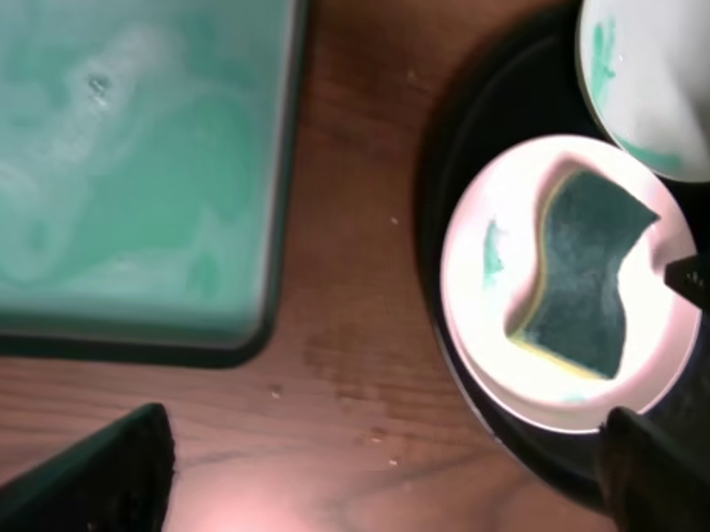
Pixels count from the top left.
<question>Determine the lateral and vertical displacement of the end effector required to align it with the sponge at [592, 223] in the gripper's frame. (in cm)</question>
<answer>right by 12.4 cm / down by 4.2 cm</answer>
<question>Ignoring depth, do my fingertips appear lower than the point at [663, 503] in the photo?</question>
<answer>no</answer>
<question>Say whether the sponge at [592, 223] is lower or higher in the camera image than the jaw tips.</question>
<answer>higher</answer>
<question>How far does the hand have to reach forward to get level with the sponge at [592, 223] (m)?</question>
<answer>0.207 m</answer>
